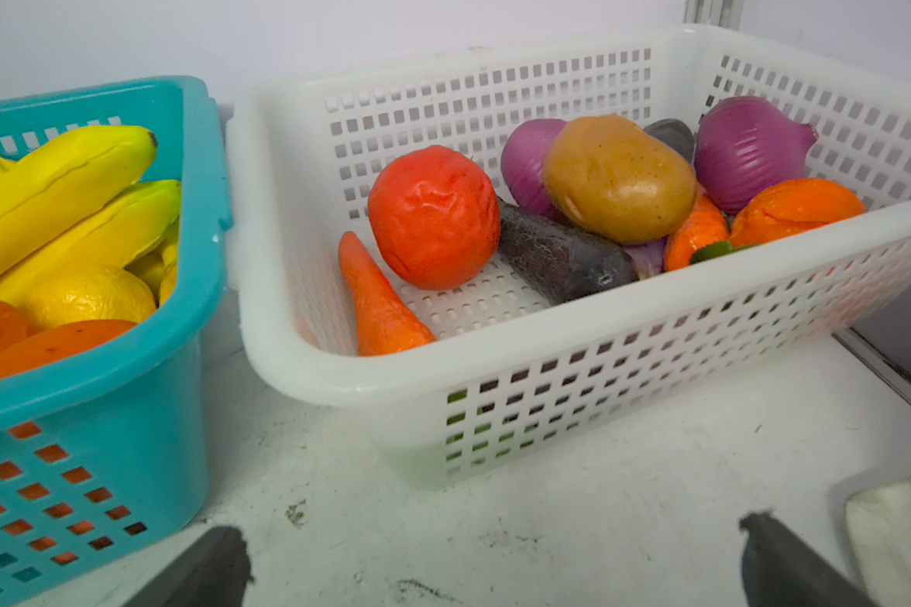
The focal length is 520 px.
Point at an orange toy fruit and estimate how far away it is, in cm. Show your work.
Pixel: (431, 204)
Opposite edges: (413, 152), (458, 285)
Size in pixels = sqrt((458 - 413)^2 + (285 - 152)^2) = 140 px
Physical size: about 7.2 cm
Distance = focal length * physical size / size in pixels = 520 * 7.2 / 140 = 26.7 cm
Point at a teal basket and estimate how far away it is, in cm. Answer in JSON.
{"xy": [64, 474], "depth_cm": 15.2}
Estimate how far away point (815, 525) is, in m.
0.203
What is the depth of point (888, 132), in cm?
29.2
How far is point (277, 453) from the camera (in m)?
0.234
